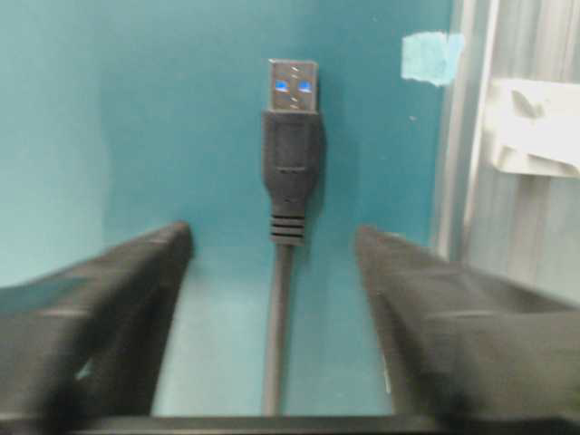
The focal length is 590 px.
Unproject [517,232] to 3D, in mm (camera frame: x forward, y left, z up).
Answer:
(141, -55, -2)

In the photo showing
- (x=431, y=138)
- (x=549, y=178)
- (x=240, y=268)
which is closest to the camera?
(x=240, y=268)

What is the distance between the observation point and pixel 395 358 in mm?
79

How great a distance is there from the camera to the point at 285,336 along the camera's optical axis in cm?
17.3

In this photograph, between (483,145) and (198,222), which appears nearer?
(483,145)

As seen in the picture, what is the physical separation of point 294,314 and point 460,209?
0.184ft

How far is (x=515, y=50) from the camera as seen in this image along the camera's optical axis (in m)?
0.129

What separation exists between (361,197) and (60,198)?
8.2 cm

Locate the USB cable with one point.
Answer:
(292,154)

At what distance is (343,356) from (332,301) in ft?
0.060

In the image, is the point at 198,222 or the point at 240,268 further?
the point at 198,222

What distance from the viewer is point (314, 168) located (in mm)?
153

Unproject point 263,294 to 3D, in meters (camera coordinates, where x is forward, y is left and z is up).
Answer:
(0.130, 0.005, -0.015)

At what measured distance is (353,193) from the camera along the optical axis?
0.163 m

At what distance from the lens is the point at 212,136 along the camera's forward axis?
15.7 centimetres

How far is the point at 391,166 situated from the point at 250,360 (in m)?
0.069

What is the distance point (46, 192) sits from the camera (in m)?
0.159

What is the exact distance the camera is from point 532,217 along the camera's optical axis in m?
0.140
